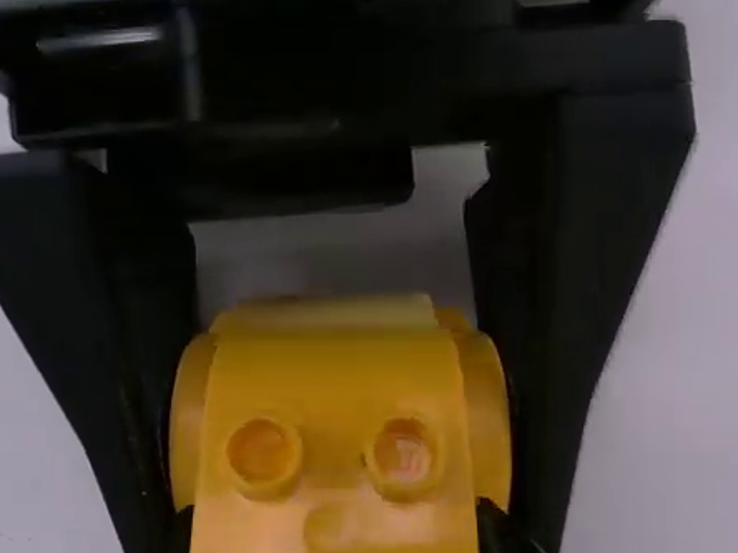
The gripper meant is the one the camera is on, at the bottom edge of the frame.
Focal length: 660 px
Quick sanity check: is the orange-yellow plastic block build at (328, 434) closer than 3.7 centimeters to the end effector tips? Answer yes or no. Yes.
